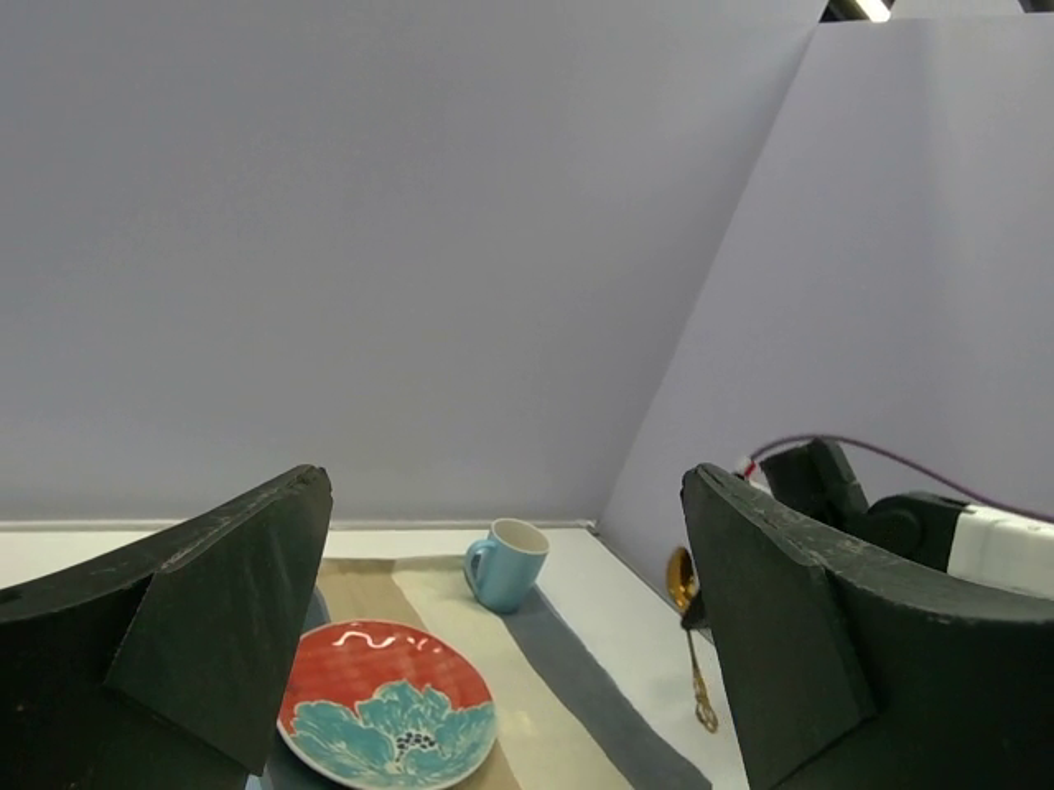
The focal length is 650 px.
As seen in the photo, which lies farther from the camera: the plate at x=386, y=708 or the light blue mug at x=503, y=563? light blue mug
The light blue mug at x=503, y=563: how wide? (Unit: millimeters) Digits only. 95
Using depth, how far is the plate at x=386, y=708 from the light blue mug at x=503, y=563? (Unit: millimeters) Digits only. 246
